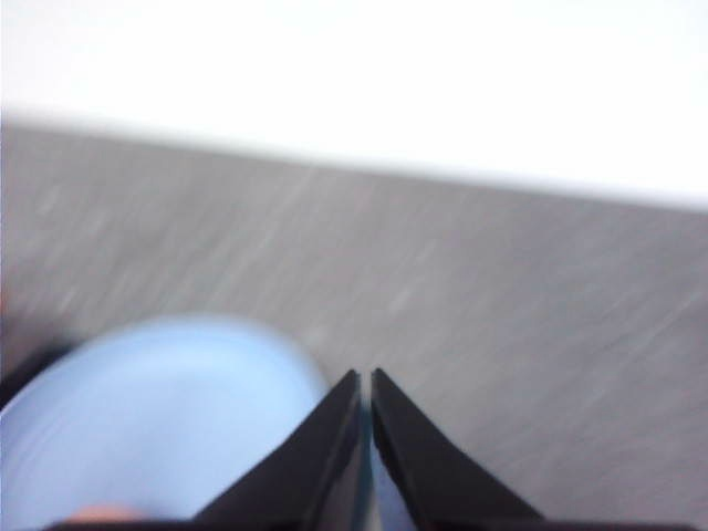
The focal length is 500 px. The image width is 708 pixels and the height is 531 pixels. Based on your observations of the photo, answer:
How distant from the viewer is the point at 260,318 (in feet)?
1.478

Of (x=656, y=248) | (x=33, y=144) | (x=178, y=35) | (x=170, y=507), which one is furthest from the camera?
(x=33, y=144)

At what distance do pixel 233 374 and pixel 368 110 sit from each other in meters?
0.412

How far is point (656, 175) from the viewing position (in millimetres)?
631

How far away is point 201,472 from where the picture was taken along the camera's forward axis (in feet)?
1.024

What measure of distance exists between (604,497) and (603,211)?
0.439 meters

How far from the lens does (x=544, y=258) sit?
1.844 ft

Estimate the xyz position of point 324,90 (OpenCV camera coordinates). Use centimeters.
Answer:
(-5.0, -22.4, 64.5)

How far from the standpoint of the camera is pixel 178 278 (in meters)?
0.492

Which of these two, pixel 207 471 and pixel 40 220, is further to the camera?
pixel 40 220

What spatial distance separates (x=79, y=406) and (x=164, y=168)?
0.432 meters

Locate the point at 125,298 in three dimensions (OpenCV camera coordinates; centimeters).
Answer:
(-21.8, 3.1, 46.1)

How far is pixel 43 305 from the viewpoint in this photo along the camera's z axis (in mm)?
447

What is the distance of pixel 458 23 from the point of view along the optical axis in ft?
1.882

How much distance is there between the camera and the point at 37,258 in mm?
504

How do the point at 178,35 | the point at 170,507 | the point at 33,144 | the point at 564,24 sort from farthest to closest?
the point at 33,144, the point at 178,35, the point at 564,24, the point at 170,507

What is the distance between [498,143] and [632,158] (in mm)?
163

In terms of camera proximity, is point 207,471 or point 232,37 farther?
point 232,37

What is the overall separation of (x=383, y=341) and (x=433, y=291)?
3.59 inches

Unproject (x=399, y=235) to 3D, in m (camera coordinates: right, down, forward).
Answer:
(0.043, -0.034, 0.586)

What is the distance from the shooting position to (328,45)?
24.25 inches

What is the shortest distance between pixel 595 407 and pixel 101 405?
1.174 ft

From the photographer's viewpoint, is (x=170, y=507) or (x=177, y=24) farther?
(x=177, y=24)
